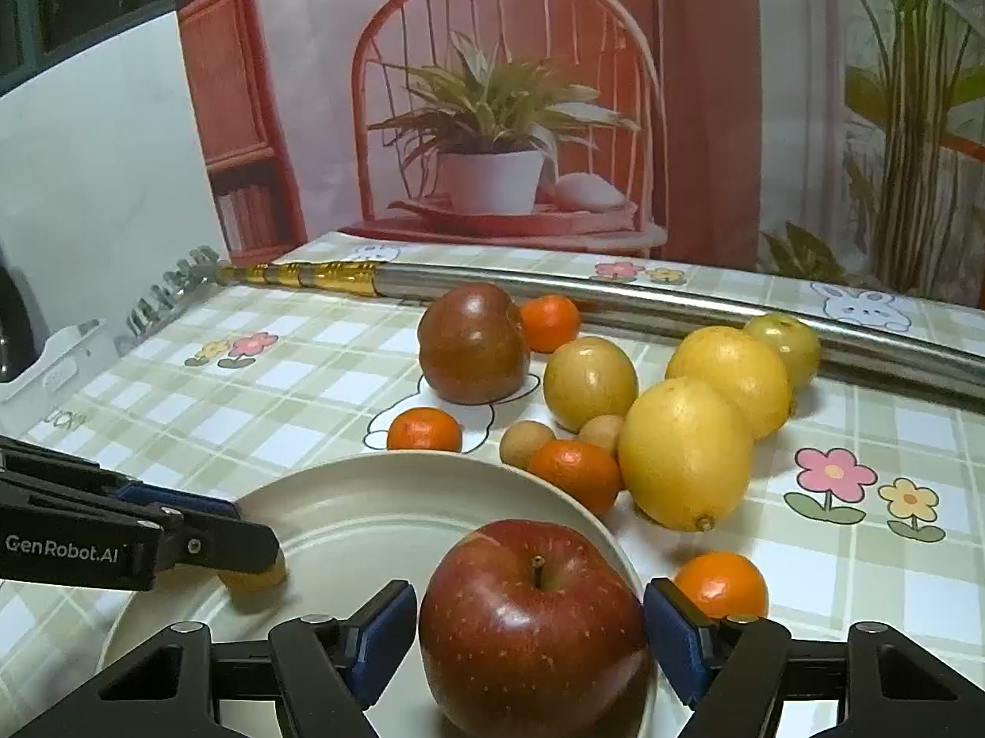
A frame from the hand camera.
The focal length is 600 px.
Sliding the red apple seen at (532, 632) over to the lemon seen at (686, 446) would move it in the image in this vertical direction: up.
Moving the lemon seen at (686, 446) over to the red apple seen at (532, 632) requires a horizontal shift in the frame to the left.
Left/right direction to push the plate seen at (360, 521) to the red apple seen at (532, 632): right.
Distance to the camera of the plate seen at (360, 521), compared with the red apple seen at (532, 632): farther.
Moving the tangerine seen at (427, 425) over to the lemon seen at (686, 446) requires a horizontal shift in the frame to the right.
